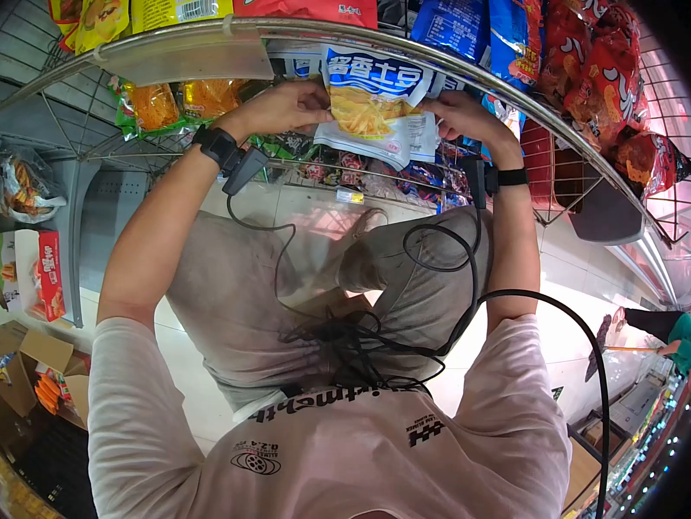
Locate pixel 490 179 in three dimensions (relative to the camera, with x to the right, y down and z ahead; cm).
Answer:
(19.2, -10.3, 29.8)

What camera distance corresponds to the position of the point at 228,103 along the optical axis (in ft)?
1.130

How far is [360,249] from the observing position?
700mm

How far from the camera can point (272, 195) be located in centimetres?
82.6

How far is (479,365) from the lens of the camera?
1.011 ft

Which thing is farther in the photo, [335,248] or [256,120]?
[335,248]

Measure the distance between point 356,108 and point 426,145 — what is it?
0.149 metres

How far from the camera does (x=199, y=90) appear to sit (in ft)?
1.012

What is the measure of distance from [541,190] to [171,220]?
68.6cm

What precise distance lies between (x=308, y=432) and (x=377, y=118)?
1.335ft

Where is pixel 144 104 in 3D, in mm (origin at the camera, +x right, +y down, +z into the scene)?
(-328, -268, 294)

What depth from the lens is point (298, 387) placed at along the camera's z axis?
417 mm

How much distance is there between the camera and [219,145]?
0.260 m

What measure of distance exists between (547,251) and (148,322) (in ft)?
4.761

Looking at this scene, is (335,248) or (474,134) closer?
(474,134)

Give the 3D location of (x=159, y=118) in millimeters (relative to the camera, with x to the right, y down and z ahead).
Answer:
(-309, -246, 324)

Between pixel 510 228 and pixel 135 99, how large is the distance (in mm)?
620

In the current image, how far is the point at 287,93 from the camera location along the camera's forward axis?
0.289 metres

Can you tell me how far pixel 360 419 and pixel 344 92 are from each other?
0.431 meters

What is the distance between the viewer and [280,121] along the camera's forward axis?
11.64 inches
